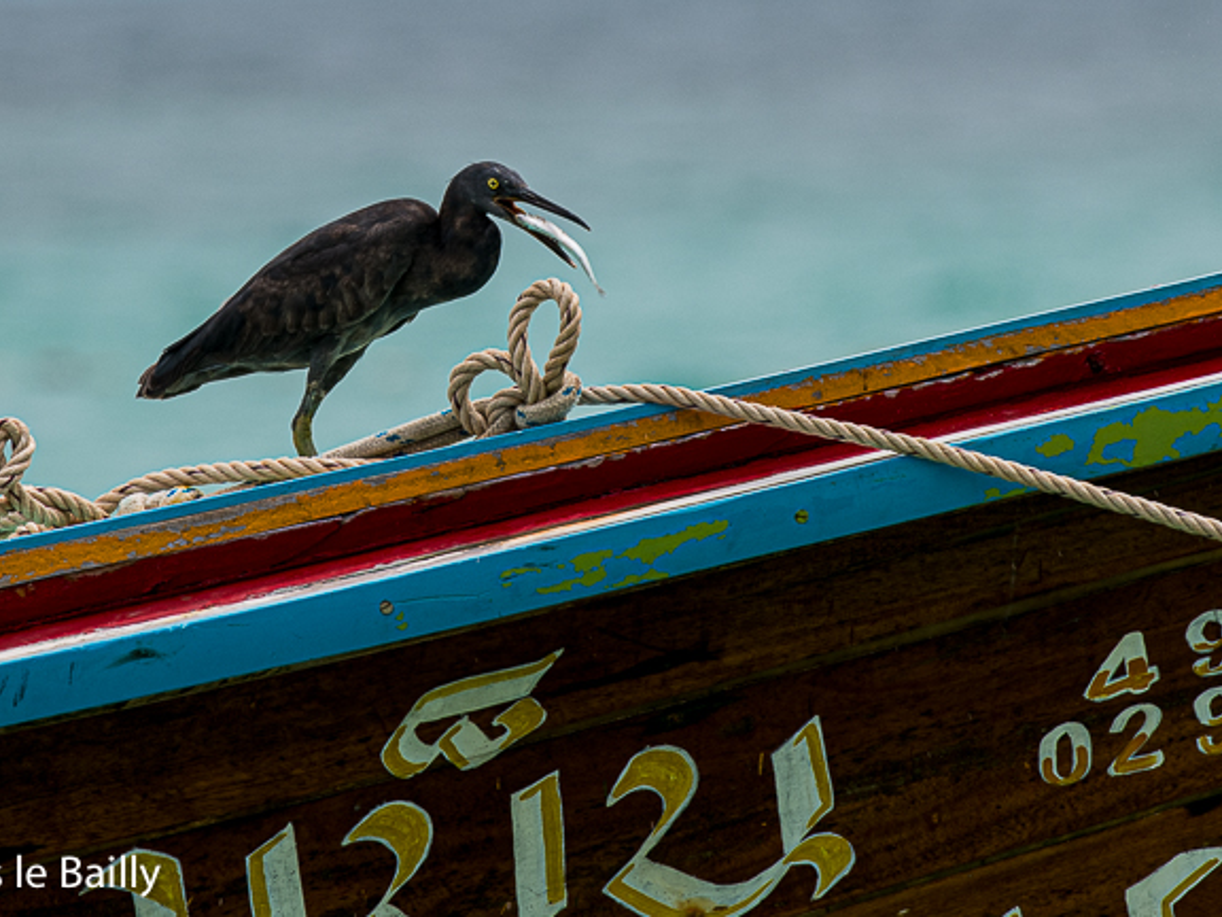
Tip to tip, the rope knot at [522, 370] measures about 0.15 meters.
distance from the dark heron at [357, 289] to the rope knot at [522, 370] is roughly 0.52 meters
The dark heron is approximately 0.14 meters in width.
